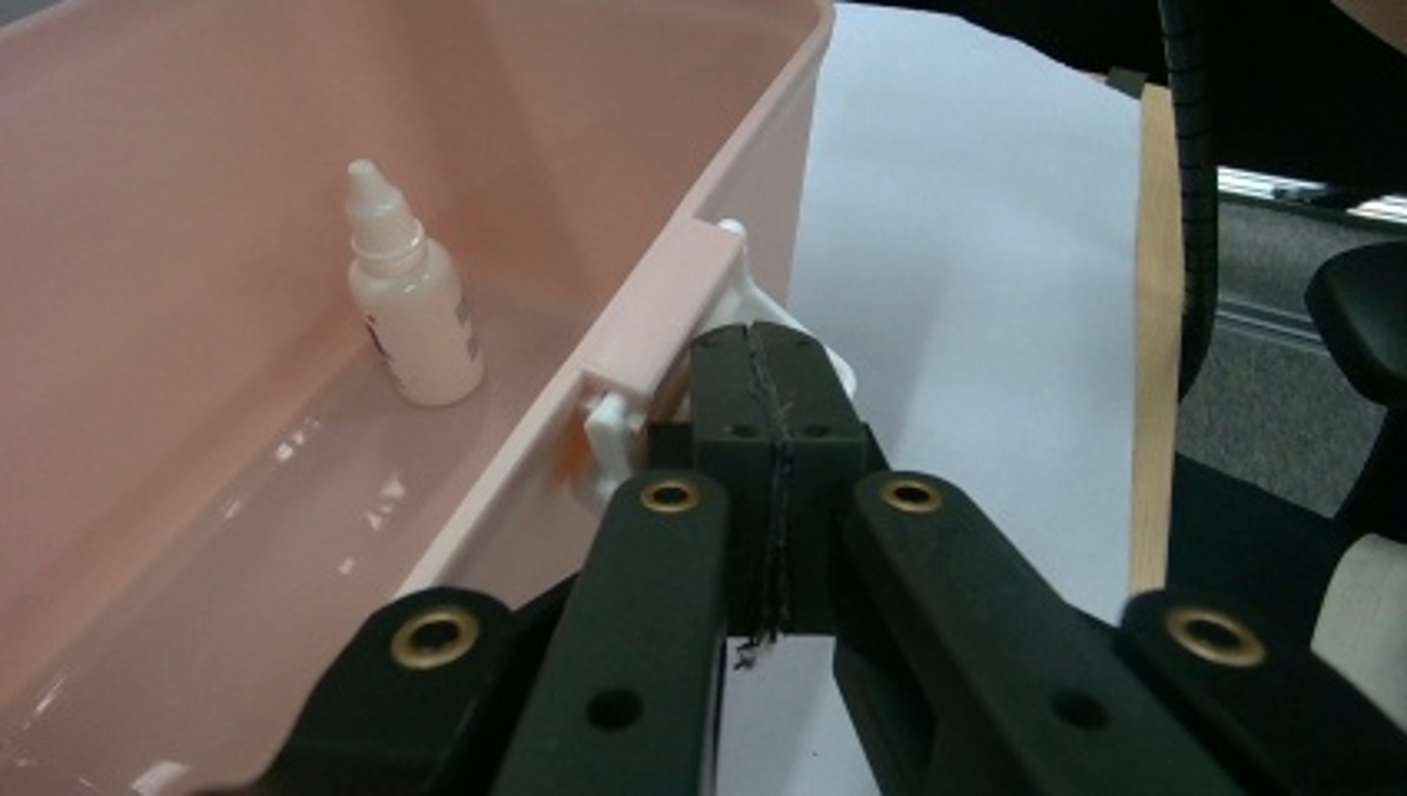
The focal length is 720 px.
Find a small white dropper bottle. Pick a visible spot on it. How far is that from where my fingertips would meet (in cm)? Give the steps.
Where the fingertips would meet: at (735, 366), depth ≈ 10.8 cm
Small white dropper bottle: at (406, 290), depth ≈ 21.1 cm
Forward = object depth − fingertip depth = 21.1 − 10.8 = 10.3 cm
Right of the fingertips ≈ -9.2 cm
Down from the fingertips ≈ -2.7 cm
Total distance = √(forward² + right² + down²) = √(10.3² + (-9.2)² + (-2.7)²) = 14.1 cm
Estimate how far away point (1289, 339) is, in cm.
110.2
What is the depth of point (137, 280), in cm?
18.7
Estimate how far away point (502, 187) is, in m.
0.248
